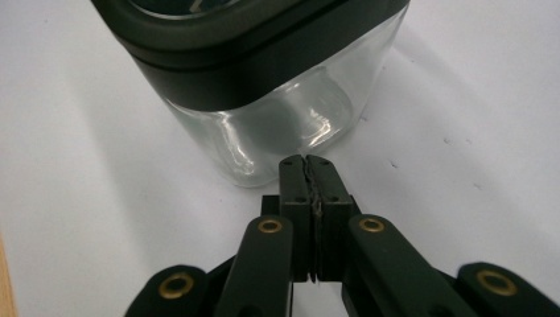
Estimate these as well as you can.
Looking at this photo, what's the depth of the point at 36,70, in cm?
15.0 centimetres
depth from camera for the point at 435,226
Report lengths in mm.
116 millimetres
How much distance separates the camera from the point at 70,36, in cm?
15.8 centimetres
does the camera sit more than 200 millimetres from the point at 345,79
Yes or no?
No
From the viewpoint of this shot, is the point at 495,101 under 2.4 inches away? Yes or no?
No
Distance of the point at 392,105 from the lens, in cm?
13.6 centimetres
